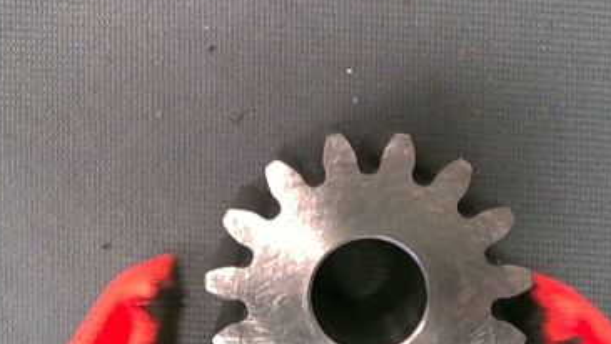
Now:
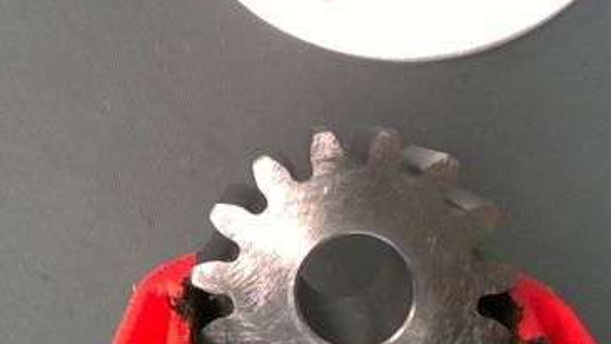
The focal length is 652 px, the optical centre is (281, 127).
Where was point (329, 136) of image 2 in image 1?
moved
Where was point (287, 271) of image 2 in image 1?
moved
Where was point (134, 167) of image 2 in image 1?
out of view
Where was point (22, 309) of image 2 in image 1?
[166, 97]
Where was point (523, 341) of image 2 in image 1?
on the gripper
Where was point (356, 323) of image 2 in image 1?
on the gripper
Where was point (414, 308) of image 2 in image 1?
moved
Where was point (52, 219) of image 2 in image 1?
out of view
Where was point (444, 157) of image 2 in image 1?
moved
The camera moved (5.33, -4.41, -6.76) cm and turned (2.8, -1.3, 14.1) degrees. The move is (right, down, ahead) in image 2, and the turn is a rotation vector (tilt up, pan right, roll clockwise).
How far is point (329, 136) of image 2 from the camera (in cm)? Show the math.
In image 1: it moved, so can't triangulate
Depth by eye ≈ 8.2 cm
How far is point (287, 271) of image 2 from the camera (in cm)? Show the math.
In image 1: it moved, so can't triangulate
Depth by eye ≈ 8.0 cm
